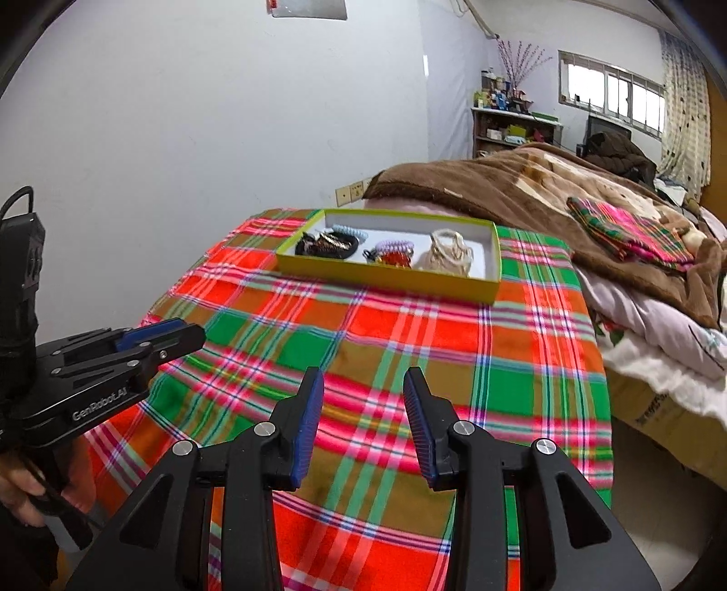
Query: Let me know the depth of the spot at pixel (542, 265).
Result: 33.0 centimeters
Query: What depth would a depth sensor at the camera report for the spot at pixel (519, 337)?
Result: 24.4 centimeters
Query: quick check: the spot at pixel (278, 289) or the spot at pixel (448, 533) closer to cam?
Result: the spot at pixel (448, 533)
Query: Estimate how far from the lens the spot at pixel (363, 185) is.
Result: 133.9 centimeters
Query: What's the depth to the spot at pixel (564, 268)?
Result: 31.8 centimeters
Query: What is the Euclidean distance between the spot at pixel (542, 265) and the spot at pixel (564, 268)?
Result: 3.6 centimeters
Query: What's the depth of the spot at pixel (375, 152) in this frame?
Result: 129.7 centimeters
